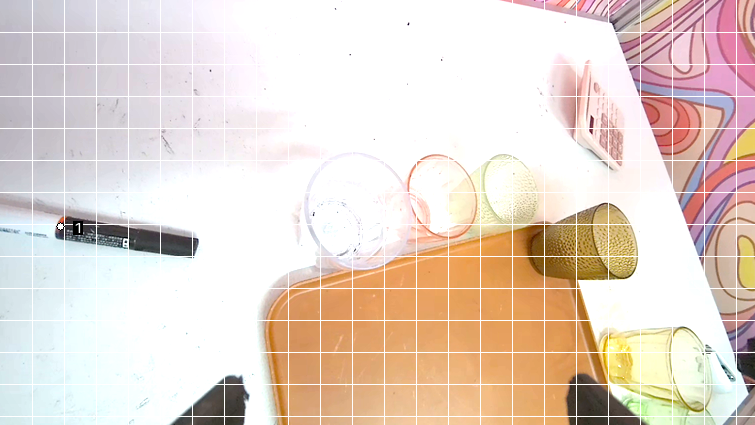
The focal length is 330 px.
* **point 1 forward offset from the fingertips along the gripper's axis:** 14cm
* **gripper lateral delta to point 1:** Left 23cm
